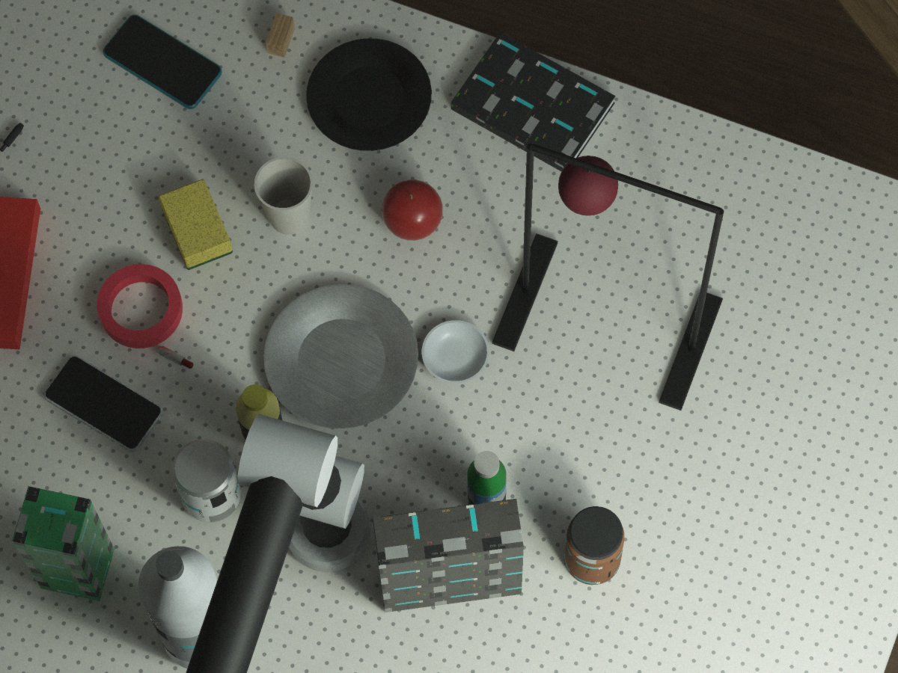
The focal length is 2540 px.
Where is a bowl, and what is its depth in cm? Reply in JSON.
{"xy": [455, 351], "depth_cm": 322.3}
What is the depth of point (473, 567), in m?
2.973
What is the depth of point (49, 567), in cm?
300.9
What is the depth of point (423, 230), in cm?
323.5
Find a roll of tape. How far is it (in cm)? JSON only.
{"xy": [130, 278], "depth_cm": 325.0}
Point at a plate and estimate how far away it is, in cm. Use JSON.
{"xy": [340, 356], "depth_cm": 322.3}
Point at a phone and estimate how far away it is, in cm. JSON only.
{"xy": [103, 403], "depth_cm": 320.0}
